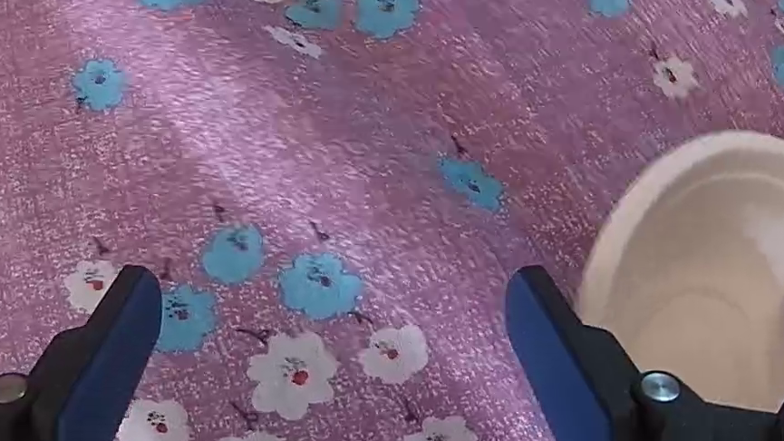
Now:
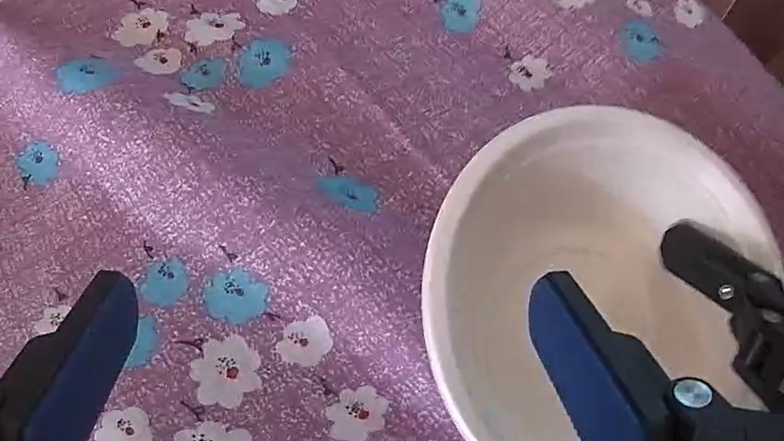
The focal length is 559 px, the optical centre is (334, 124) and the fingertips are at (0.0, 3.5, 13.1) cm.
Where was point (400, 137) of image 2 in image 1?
[535, 125]
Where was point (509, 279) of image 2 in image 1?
[632, 321]
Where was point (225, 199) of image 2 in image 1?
[327, 166]
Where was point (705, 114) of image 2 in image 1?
out of view
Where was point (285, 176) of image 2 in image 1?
[400, 150]
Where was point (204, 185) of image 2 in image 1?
[303, 145]
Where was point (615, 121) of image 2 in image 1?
[777, 157]
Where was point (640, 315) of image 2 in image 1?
[754, 378]
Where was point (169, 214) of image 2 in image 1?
[252, 172]
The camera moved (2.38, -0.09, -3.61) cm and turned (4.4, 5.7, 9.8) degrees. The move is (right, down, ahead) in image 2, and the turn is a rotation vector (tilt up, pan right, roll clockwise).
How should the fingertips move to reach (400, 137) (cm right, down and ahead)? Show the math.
In image 1: (535, 125)
Lens distortion: too large to triangulate
Depth by eye ≈ 22.4 cm
Right of the camera = (x − centre x) × depth / focal length = (400 − 334) × 22.4 / 559 = 2.6 cm
Down from the camera = (y − centre y) × depth / focal length = (137 − 124) × 22.4 / 559 = 0.5 cm
Offset = (right, down, depth) − fingertips = (2.6, 0.5, 22.4) − (0.0, 3.5, 13.1) = (2.6, -3.0, 9.3) cm
Between the fingers? no
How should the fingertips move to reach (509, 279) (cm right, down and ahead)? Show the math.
In image 1: (632, 321)
Lens distortion: too large to triangulate
Depth by eye ≈ 17.9 cm
Right of the camera ≈ 6.0 cm
Down from the camera ≈ 5.3 cm
Offset = (right, down, depth) − fingertips = (6.0, 5.3, 17.9) − (0.0, 3.5, 13.1) = (6.0, 1.8, 4.8) cm
Between the fingers? no
